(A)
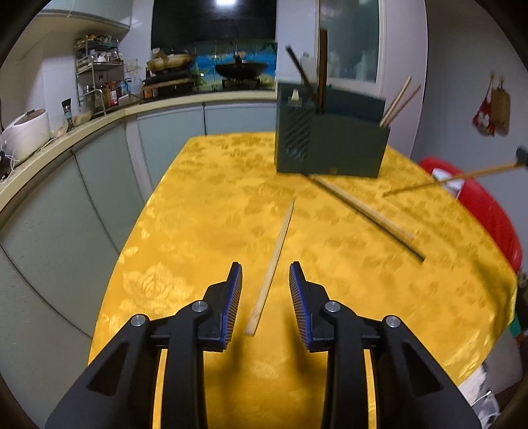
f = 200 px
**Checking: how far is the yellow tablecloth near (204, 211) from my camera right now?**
I'd estimate 26.6 cm.

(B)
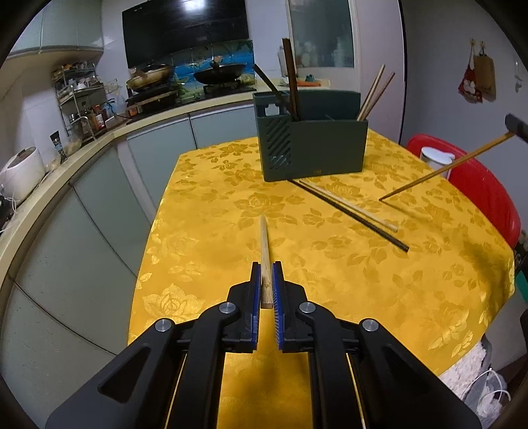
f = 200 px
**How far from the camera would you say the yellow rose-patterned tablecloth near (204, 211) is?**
It's roughly 33.7 cm from the lens.

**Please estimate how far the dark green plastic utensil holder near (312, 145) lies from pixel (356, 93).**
Estimated: 15.0 cm.

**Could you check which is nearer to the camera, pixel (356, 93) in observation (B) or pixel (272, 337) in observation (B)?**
Pixel (272, 337) in observation (B) is closer to the camera.

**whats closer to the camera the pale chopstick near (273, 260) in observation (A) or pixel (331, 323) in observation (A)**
It's pixel (331, 323) in observation (A).

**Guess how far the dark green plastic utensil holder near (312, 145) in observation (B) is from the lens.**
Roughly 34.0 cm from the viewpoint.

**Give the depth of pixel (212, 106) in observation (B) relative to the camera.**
I'd estimate 87.0 cm.

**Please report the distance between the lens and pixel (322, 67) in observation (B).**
About 89.7 cm.

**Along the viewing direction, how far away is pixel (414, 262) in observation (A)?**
That's 19.6 cm.

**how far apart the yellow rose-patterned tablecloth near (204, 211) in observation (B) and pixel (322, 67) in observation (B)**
Roughly 111.5 cm in a straight line.

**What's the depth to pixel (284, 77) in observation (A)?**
Roughly 125.4 cm from the viewpoint.

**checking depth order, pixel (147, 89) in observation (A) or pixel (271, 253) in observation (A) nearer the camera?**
That would be pixel (271, 253) in observation (A).

